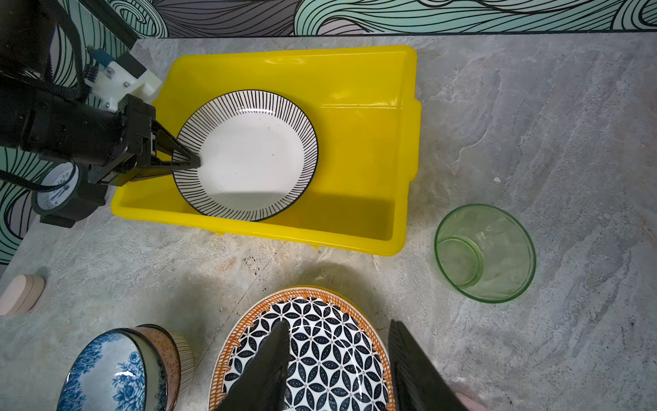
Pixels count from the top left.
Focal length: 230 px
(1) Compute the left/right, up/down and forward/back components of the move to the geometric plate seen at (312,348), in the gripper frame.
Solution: 0.028 m to the left, then 0.187 m down, then 0.114 m forward
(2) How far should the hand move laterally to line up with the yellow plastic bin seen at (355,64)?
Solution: 0.028 m to the right
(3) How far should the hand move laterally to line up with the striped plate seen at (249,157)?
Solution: 0.138 m to the left
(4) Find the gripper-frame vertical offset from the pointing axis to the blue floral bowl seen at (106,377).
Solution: 0.197 m down
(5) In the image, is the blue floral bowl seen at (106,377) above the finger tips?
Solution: no
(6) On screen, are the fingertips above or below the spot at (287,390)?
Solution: above
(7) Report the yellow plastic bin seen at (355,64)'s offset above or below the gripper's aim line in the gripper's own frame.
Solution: 0.102 m up
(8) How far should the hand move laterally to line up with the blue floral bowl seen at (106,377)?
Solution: 0.262 m to the left
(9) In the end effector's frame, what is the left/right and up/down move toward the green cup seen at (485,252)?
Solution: 0.178 m to the right, then 0.086 m down
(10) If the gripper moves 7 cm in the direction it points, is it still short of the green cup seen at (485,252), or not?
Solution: yes
